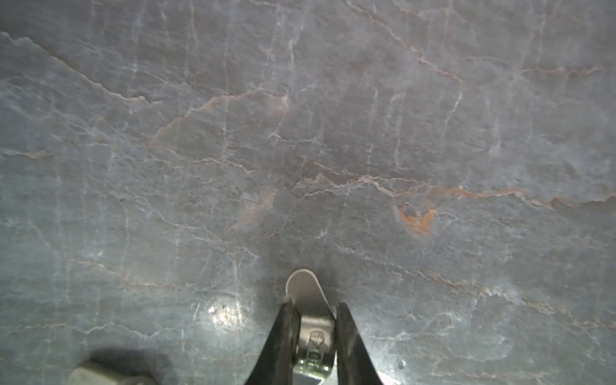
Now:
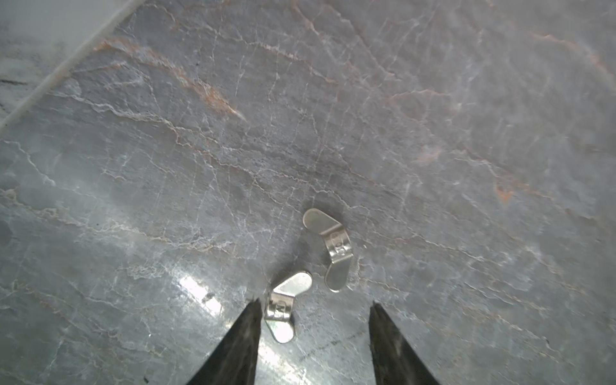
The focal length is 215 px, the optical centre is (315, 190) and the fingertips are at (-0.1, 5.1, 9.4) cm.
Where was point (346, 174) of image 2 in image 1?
[124, 290]
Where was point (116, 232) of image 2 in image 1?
out of view
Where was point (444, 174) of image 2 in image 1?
[294, 229]
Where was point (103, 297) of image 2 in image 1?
out of view
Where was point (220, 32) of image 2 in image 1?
out of view
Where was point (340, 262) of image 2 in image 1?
out of view
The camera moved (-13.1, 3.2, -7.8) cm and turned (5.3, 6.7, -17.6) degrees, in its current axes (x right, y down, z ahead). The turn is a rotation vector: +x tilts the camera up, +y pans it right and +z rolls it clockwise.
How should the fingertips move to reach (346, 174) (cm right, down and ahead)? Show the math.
Same point in image 1: (124, 290)
Lens distortion: small
Corrected for the turn = (124, 290) rotated by (-5.3, -6.7, 17.6) degrees = (35, 251)
Disparity in x = 35 − 346 = -311 px
Pixels from centre = 35 − 315 = -280 px
Depth = (focal length × move right − pixels from centre × move ahead) / disparity = (215 × (-13.1) − (-280) × (-7.8)) / (-311) = (-2816.5 − 2184) / (-311) = -5000.5 / (-311) = 16.1 cm
Right of the camera = (x − centre x) × depth / focal length = (346 − 315) × 16.1 / 215 = 2.3 cm
Down from the camera = (y − centre y) × depth / focal length = (174 − 190) × 16.1 / 215 = -1.2 cm
Offset = (right, down, depth) − fingertips = (2.3, -1.2, 16.1) − (-0.1, 5.1, 9.4) = (2.4, -6.3, 6.7) cm
Between the fingers? no
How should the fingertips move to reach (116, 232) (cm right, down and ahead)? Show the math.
Same point in image 1: out of view, so can't triangulate
Depth by eye ≈ 13.8 cm
Right of the camera ≈ -12.8 cm
Down from the camera ≈ 2.5 cm
Offset = (right, down, depth) − fingertips = (-12.8, 2.5, 13.8) − (-0.1, 5.1, 9.4) = (-12.7, -2.6, 4.4) cm
Between the fingers? no
